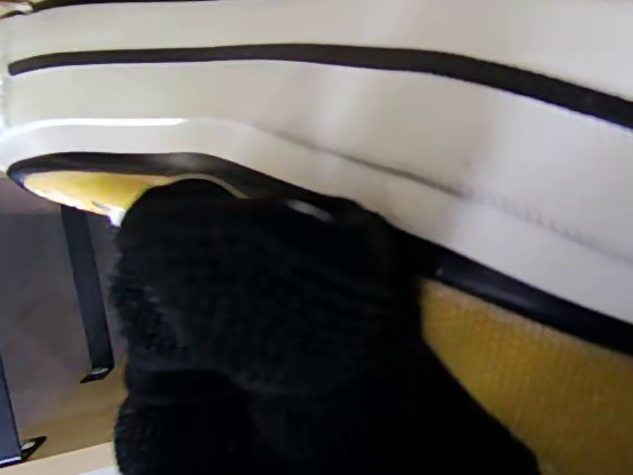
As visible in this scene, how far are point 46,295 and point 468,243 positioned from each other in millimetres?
518

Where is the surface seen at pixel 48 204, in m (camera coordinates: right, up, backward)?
(-0.195, 0.025, -0.546)

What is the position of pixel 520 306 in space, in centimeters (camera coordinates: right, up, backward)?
(2.2, -0.7, -6.4)

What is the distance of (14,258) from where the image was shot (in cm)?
52.9

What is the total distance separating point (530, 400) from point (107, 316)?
526 millimetres

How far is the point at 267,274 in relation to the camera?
0.224ft

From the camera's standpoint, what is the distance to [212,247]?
7.1 centimetres

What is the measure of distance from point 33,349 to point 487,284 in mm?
515

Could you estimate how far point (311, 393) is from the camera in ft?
0.229

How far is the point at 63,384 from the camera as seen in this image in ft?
1.753

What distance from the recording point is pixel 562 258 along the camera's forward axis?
6.2 centimetres

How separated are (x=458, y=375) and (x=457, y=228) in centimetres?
1.7

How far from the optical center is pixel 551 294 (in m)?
0.062

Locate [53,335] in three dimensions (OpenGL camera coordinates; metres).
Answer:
(-0.190, -0.074, -0.538)

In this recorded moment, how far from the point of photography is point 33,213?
539 mm

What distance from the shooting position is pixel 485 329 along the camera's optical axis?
0.066 metres
